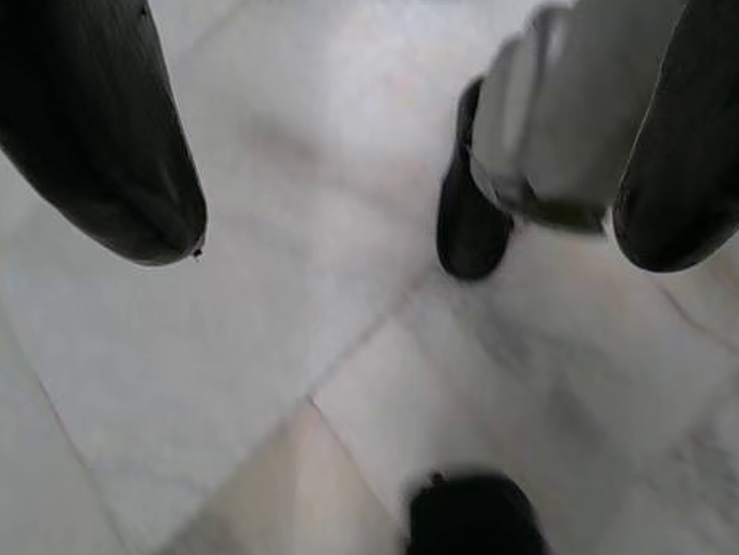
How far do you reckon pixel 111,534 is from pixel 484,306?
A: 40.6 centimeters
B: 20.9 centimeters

A

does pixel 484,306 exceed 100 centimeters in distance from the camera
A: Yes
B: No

B

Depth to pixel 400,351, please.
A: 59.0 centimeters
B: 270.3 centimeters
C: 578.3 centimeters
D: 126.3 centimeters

A

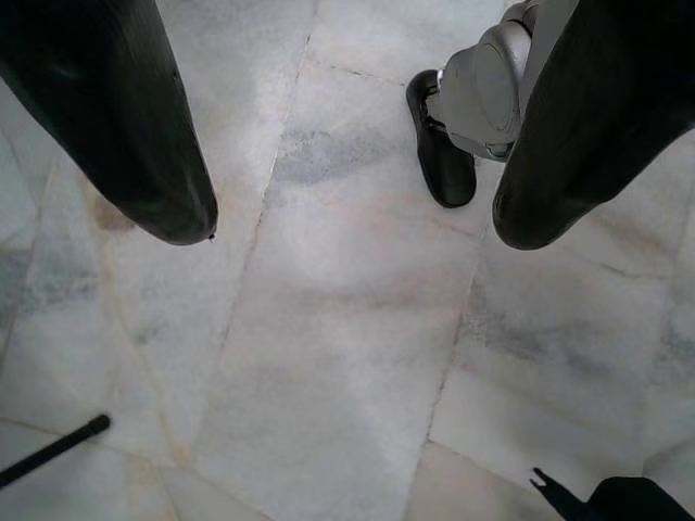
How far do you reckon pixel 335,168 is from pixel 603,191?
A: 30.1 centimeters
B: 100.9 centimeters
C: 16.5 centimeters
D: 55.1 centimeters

D

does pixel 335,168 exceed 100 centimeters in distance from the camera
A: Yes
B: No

B

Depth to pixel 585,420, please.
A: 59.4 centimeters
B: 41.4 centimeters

A

